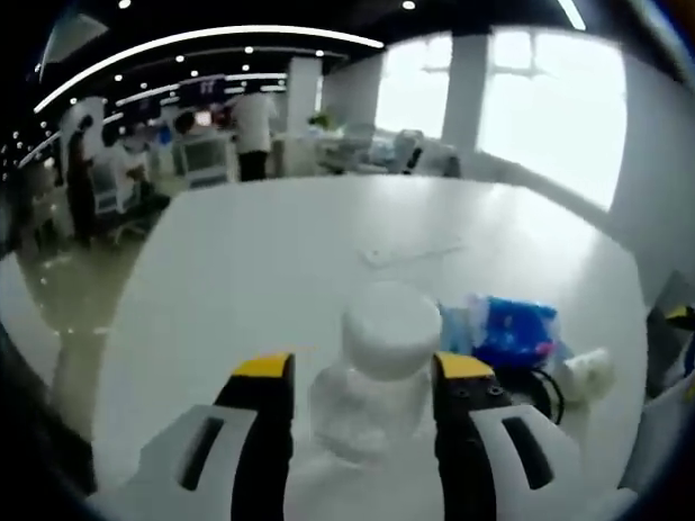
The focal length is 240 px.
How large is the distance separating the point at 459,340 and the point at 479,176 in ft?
5.929

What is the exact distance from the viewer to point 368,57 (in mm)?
3611

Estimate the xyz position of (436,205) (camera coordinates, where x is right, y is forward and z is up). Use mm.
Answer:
(288, 721, 178)

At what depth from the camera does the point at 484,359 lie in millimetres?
233

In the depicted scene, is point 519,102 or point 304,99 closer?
point 519,102

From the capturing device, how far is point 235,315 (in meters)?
0.283

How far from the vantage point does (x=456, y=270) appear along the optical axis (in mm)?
415

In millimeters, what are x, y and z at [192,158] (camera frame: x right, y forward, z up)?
(-1312, 1564, 845)

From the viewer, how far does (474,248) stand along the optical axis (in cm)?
49.6

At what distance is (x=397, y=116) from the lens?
3513 millimetres

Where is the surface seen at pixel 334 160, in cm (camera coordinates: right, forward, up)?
(-15.8, 258.9, 115.2)

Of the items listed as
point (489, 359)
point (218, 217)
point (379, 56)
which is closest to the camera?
point (489, 359)

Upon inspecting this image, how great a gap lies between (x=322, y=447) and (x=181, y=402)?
14.9 centimetres

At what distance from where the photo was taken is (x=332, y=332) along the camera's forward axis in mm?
280

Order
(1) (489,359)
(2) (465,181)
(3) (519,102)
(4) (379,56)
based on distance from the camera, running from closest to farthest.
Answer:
(1) (489,359)
(2) (465,181)
(3) (519,102)
(4) (379,56)

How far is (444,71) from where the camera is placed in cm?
240.5

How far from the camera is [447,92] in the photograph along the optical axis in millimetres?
2402

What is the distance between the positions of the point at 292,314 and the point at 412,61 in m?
4.334

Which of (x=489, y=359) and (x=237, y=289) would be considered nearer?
(x=489, y=359)

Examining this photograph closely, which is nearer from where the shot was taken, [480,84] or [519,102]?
[519,102]

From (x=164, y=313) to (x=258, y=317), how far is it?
0.482ft

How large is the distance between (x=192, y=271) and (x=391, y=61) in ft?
15.538

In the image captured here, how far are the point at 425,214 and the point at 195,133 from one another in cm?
195.8
